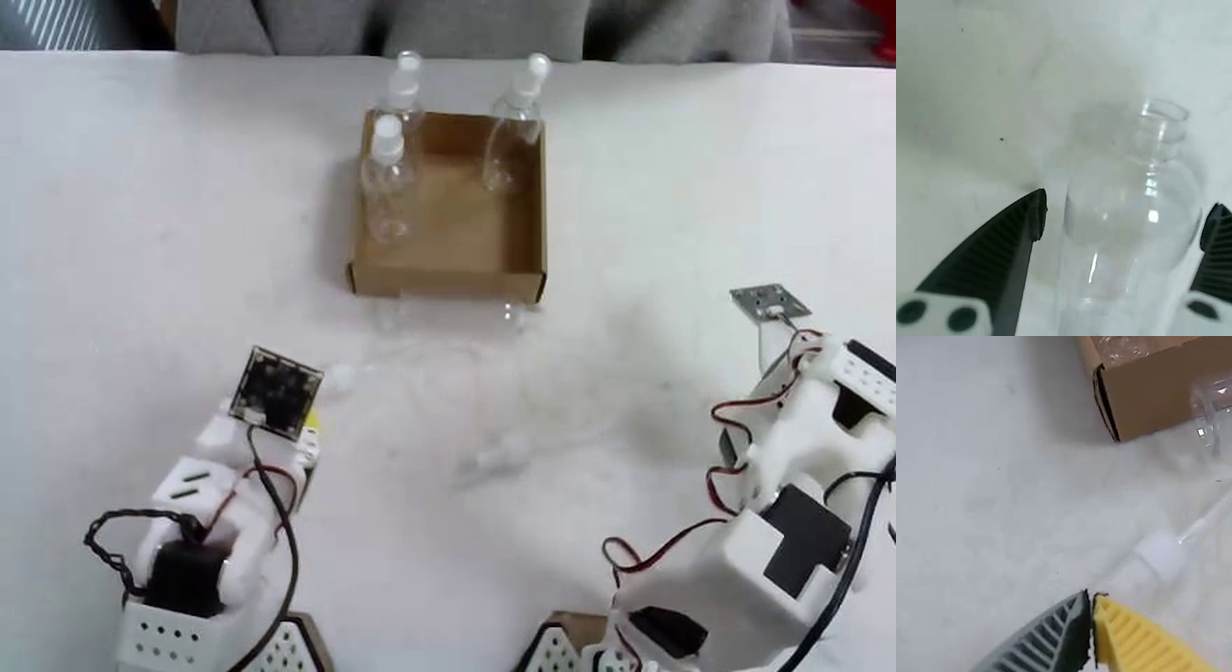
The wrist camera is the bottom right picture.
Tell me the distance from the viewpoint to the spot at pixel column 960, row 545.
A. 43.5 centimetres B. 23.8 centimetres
B. 23.8 centimetres
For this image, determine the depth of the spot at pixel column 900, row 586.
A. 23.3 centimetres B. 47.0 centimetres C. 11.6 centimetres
A. 23.3 centimetres
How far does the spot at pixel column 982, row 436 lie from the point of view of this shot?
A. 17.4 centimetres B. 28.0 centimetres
B. 28.0 centimetres
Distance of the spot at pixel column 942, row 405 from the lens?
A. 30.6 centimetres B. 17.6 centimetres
A. 30.6 centimetres
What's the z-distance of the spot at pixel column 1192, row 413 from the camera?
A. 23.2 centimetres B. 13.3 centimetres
A. 23.2 centimetres
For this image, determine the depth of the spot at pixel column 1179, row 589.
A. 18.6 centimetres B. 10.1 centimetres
A. 18.6 centimetres
